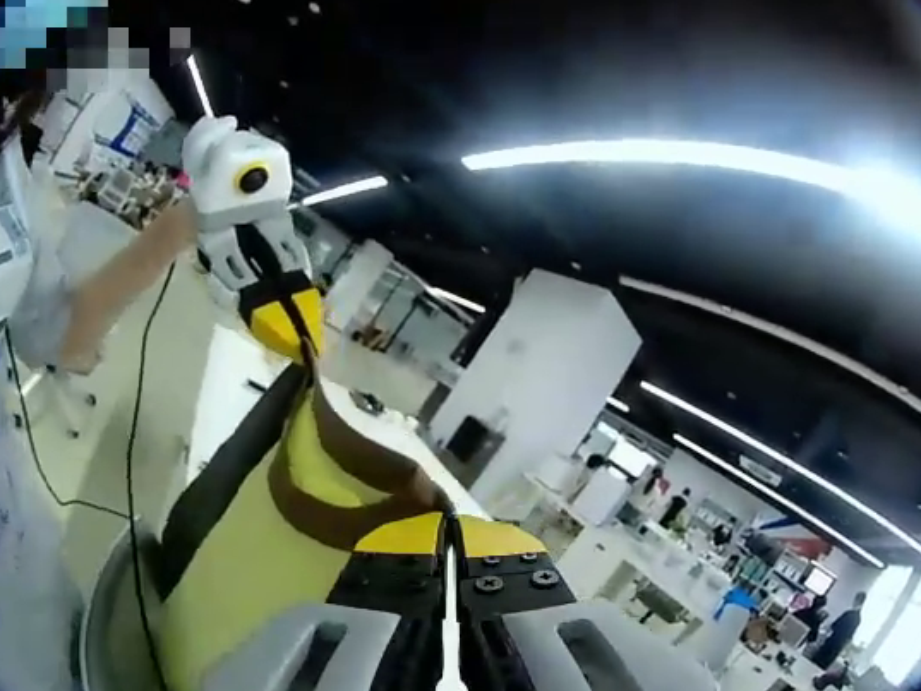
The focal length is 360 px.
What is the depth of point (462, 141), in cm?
258.3
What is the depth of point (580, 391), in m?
3.35
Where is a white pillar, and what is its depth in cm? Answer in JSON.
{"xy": [539, 381], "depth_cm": 320.2}
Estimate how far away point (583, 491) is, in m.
2.46
